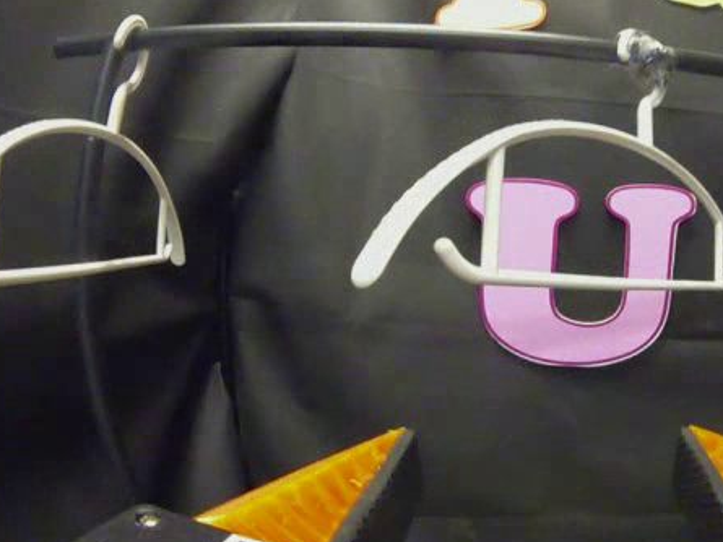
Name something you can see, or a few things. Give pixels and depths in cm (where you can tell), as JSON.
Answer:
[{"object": "black rail", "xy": [551, 46], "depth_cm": 26.5}, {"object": "side hanger", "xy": [39, 213]}]

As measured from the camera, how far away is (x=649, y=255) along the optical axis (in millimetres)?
576

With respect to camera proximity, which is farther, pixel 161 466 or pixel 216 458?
pixel 216 458

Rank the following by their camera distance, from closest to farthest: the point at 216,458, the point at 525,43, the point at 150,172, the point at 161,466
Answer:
1. the point at 525,43
2. the point at 150,172
3. the point at 161,466
4. the point at 216,458

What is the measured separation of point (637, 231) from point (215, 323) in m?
0.571

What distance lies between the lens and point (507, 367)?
63.5 cm

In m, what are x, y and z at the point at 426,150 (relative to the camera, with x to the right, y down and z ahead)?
(0.081, -0.177, 0.652)

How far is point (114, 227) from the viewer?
498 mm

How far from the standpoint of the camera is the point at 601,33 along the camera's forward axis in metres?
0.582

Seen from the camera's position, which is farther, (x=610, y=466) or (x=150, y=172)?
(x=610, y=466)

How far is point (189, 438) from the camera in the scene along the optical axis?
2.097 feet

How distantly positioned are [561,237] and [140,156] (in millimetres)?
495

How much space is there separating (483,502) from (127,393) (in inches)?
18.79

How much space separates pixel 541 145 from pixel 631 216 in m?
0.156

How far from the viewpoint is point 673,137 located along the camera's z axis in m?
0.546

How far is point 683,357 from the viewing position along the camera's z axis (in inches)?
22.50

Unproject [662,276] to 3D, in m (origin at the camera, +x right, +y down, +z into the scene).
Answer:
(0.373, 0.017, 0.574)

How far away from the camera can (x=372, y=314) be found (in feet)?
2.177
